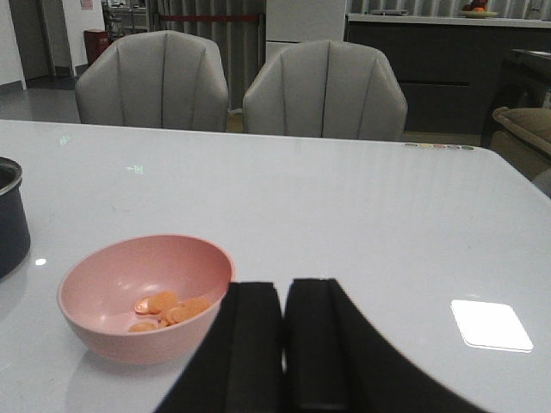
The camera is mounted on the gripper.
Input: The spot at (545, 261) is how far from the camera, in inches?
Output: About 19.1 in
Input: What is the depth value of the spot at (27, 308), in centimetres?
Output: About 38.9 cm
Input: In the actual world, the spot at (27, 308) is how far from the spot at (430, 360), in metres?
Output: About 0.355 m
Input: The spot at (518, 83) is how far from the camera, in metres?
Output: About 1.812 m
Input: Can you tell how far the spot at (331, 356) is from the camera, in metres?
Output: About 0.087 m
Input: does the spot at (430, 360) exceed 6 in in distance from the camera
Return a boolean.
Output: True
